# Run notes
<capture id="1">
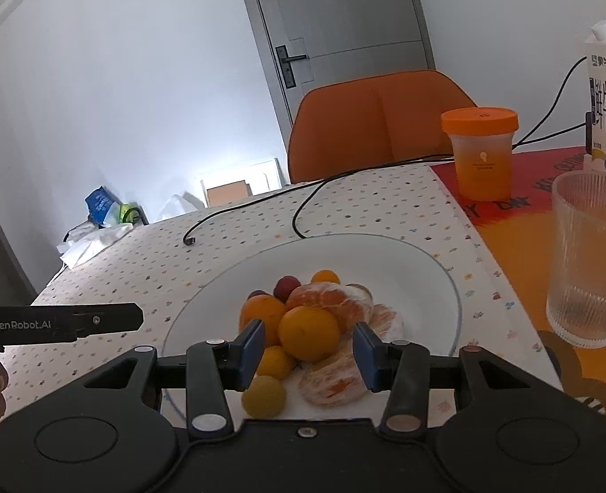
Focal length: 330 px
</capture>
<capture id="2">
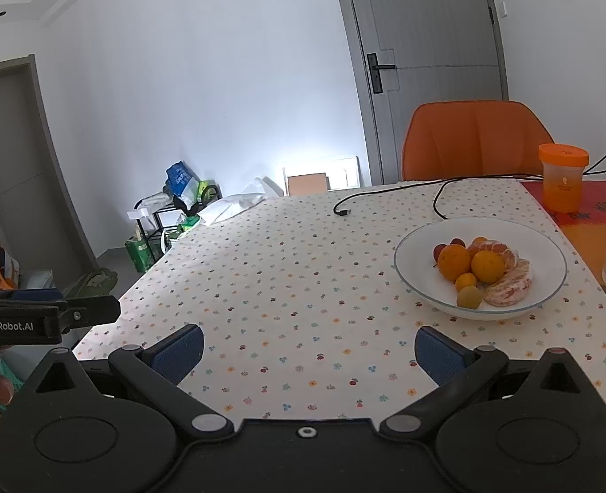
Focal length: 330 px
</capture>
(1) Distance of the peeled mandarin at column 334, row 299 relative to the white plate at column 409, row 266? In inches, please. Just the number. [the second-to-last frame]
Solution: 3
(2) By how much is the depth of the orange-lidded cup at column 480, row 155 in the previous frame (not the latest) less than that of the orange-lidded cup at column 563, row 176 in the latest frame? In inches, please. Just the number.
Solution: 3
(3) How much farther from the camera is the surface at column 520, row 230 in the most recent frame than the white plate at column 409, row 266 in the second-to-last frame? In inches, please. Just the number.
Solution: 5
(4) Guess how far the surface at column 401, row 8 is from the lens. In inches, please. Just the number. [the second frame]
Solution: 56
